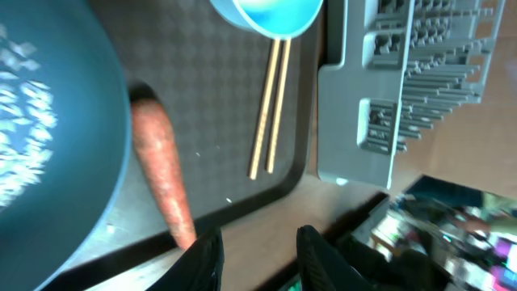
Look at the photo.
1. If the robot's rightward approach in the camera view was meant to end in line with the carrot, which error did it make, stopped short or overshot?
Overshot.
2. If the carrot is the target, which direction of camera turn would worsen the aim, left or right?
Right.
